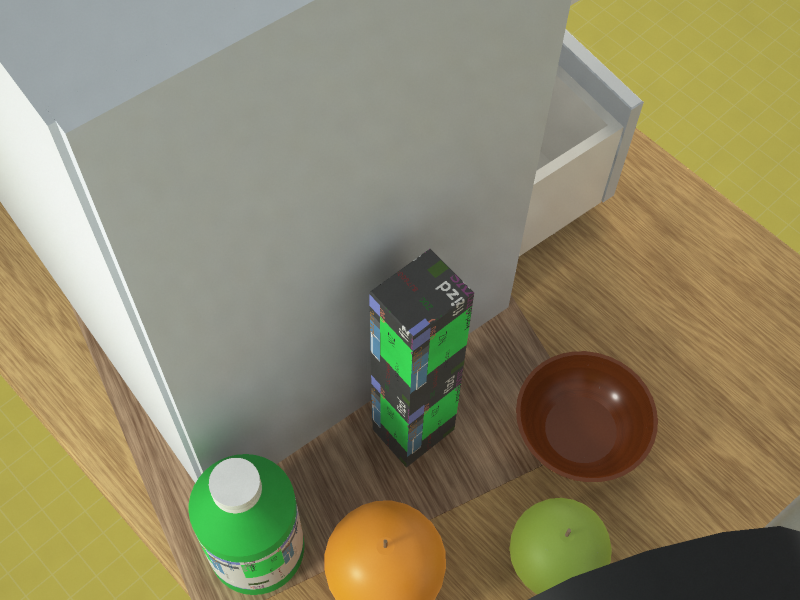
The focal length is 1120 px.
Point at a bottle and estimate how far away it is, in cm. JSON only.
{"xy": [248, 523], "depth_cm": 67.1}
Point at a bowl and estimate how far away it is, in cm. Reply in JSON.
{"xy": [587, 416], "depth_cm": 82.3}
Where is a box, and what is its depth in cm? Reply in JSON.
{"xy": [418, 354], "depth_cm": 65.0}
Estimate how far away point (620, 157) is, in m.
0.850
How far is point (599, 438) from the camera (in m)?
0.815
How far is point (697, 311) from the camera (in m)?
0.873
